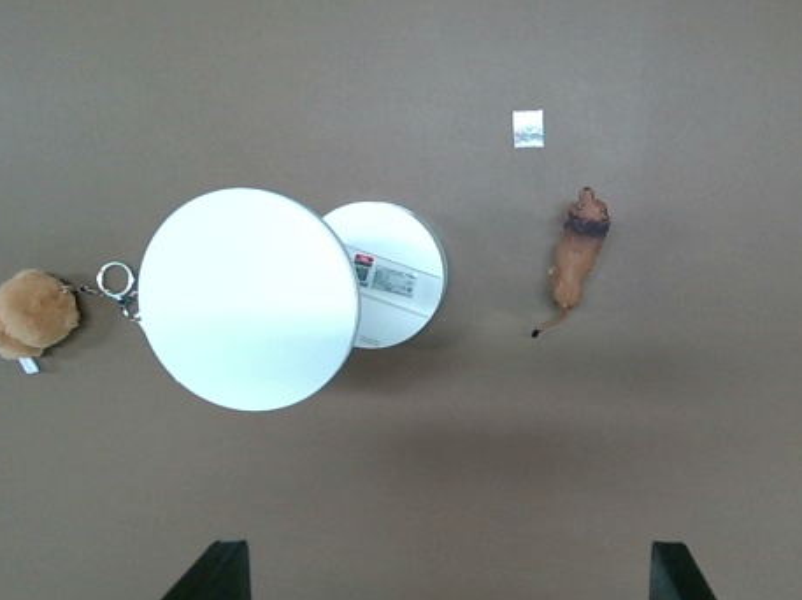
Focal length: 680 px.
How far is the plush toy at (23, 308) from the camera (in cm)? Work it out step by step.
Real size ≈ 5.9 cm
Edge pixels: (7, 282), (47, 346)
Size in pixels = √((47 − 7)² + (346 − 282)²) = 75 px
Depth = focal length × real size ÷ size in pixels = 680 × 5.9 ÷ 75 = 53.5 cm
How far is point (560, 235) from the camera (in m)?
0.56
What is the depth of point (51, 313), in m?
0.55
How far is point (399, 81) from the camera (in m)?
0.55
